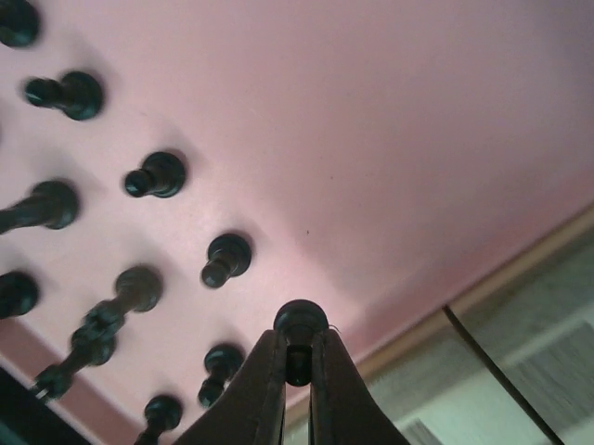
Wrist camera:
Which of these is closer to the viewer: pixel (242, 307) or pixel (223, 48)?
Pretty sure it's pixel (223, 48).

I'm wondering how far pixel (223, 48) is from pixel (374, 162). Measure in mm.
My estimate is 60 millimeters.

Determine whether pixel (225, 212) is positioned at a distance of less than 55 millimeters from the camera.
No

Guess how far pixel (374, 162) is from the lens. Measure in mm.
The camera is 118 millimeters from pixel (374, 162).

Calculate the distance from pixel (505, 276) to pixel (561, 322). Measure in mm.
Best guess: 20 millimeters.

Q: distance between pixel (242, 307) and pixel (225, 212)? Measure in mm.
Approximately 37 millimeters.

